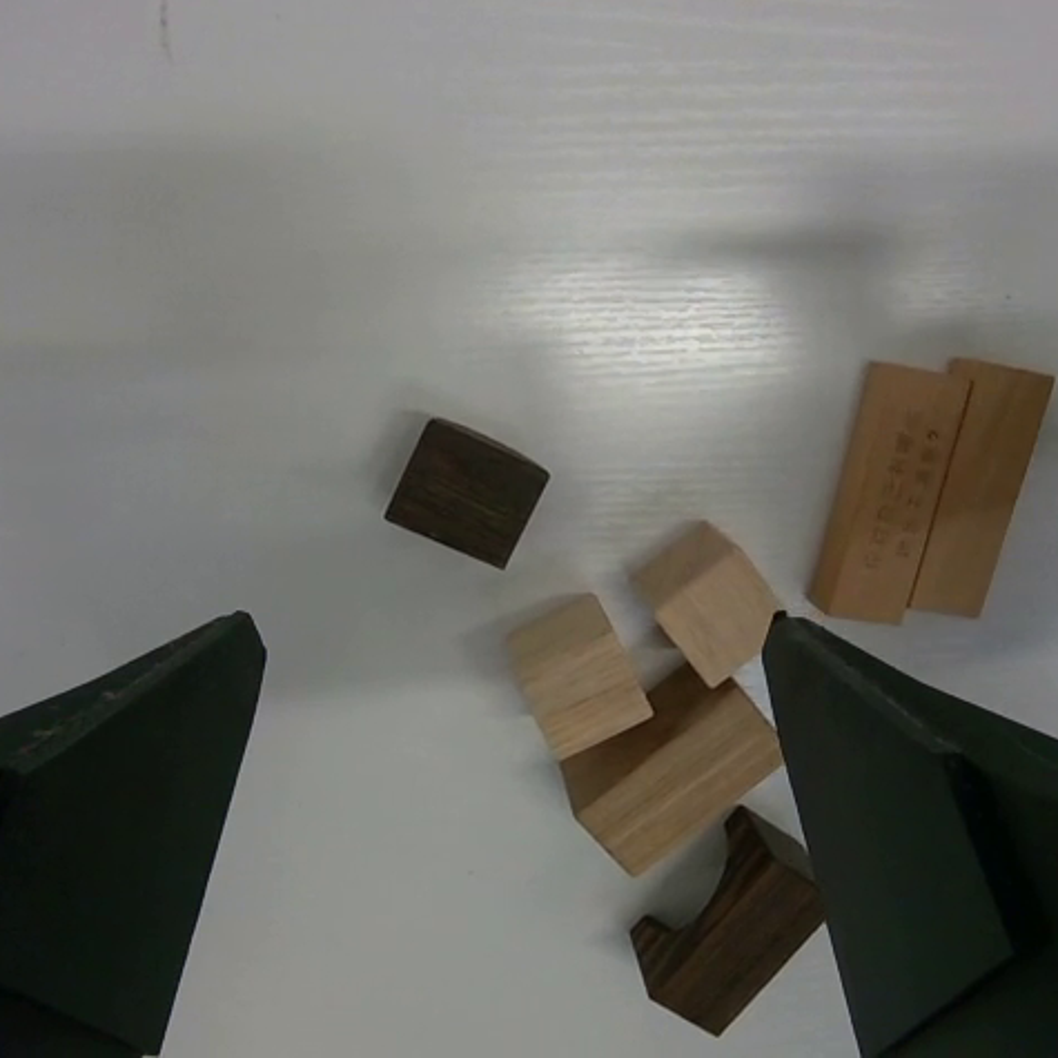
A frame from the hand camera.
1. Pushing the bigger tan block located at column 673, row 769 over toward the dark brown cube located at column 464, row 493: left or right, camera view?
left
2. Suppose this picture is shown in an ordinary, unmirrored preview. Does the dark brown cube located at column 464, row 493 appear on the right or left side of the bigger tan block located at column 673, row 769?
left
